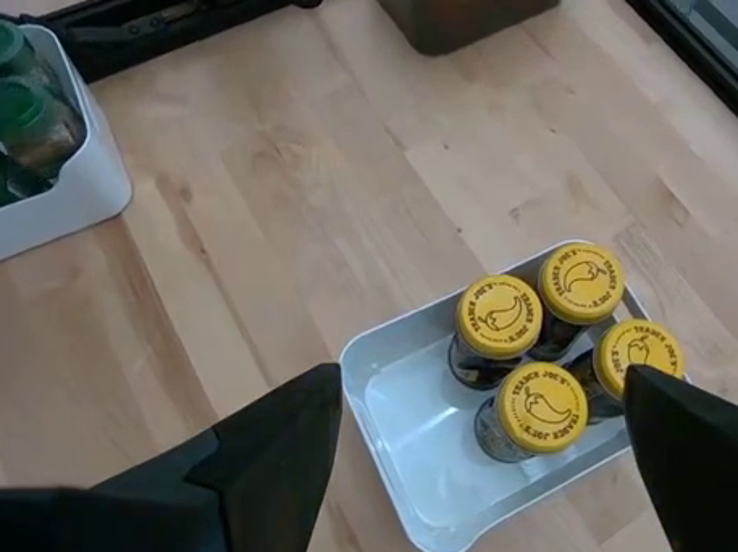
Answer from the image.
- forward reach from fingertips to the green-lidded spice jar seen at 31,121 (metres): 0.26
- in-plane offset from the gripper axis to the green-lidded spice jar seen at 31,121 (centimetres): 28 to the left and 4 up
